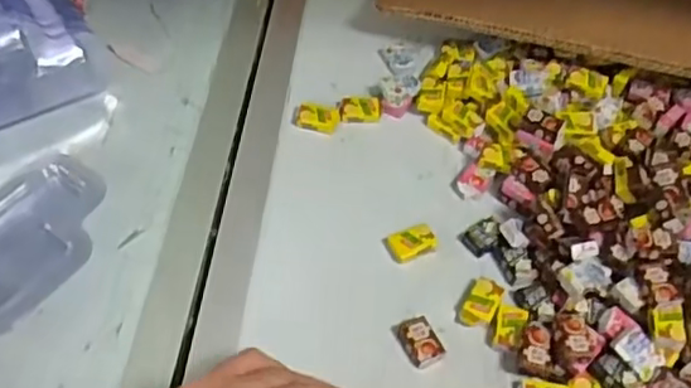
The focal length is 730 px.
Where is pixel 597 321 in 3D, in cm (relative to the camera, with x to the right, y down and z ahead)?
(13.7, 7.0, 39.9)

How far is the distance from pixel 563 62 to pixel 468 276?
0.183 meters

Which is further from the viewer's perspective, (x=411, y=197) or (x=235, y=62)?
(x=235, y=62)

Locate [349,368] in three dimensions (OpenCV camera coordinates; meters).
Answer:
(0.002, 0.094, 0.393)

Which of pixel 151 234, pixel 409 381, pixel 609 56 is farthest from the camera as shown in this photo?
pixel 609 56

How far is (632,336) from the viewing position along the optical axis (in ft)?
1.251

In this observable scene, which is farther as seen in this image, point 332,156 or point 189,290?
point 332,156

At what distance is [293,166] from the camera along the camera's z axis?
1.556 feet

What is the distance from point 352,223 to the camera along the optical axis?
45.0 cm

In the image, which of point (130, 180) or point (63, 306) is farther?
point (130, 180)

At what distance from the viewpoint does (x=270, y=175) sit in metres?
0.469

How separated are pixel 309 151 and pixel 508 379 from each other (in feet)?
0.628

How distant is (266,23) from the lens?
0.559 m

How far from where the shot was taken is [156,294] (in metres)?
0.417

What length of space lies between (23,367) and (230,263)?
0.401ft

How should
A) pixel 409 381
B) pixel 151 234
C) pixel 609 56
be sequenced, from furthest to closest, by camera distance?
pixel 609 56, pixel 151 234, pixel 409 381

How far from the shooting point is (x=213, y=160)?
1.564 feet

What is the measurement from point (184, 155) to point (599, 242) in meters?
0.264

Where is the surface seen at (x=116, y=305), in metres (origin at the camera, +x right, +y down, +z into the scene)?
(-0.129, 0.063, 0.411)

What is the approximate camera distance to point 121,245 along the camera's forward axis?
433 millimetres

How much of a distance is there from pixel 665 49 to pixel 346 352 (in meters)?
0.352

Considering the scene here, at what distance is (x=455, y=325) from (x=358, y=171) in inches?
4.79

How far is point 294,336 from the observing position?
1.320ft
